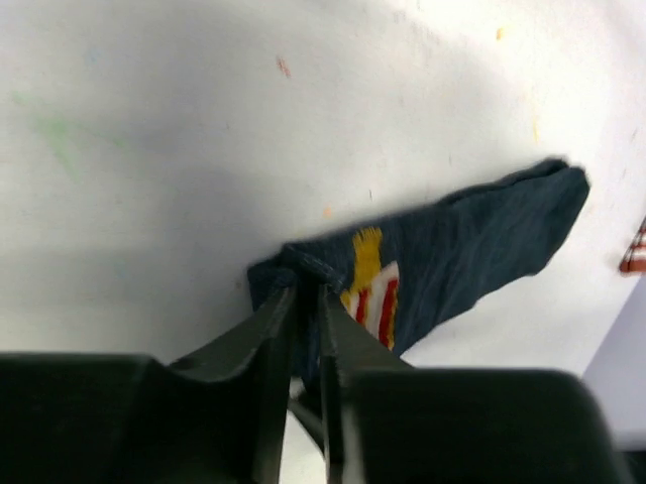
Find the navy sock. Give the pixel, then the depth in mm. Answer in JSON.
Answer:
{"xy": [474, 242], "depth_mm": 211}

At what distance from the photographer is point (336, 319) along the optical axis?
0.110m

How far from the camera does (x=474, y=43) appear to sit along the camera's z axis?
0.163 meters

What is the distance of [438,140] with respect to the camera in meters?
0.175

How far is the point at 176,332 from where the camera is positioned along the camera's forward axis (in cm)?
13.8

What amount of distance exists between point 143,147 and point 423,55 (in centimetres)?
10.7

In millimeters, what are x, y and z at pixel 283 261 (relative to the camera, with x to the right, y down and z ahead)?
(-14, 6, 148)

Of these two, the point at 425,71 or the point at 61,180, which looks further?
the point at 425,71

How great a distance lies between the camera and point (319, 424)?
0.155 meters

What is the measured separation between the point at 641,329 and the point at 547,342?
0.261 metres

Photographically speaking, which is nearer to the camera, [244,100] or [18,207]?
[18,207]

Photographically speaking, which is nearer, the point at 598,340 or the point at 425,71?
the point at 425,71

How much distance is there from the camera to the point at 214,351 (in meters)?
0.085

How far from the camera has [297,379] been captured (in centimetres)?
16.9

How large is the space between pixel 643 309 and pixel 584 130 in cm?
43.9

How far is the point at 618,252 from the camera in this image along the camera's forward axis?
0.412 m

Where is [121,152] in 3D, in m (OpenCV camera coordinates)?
(-0.053, -0.025, 0.104)
